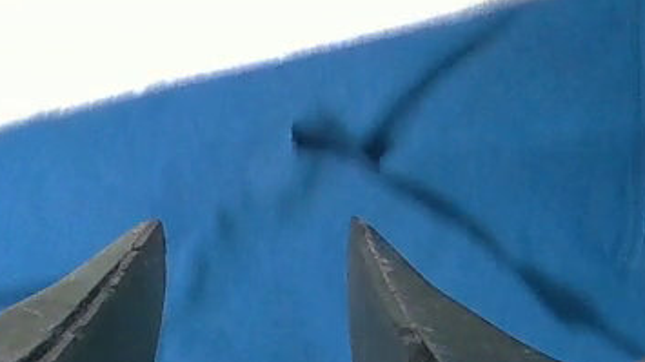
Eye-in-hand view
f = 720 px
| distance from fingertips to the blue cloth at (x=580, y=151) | 10.4 centimeters |
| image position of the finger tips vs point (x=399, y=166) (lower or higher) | lower |
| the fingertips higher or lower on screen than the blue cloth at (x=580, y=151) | lower |
